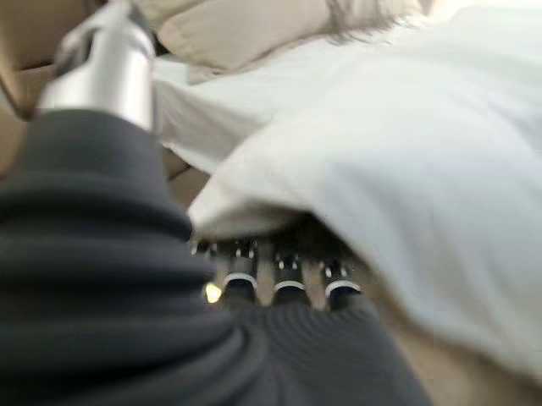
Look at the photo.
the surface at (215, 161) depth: 22.3 inches
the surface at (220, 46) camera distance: 22.0 inches
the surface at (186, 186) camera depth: 22.1 inches
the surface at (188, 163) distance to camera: 24.6 inches
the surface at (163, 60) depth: 23.7 inches
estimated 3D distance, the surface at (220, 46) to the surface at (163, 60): 5.8 inches
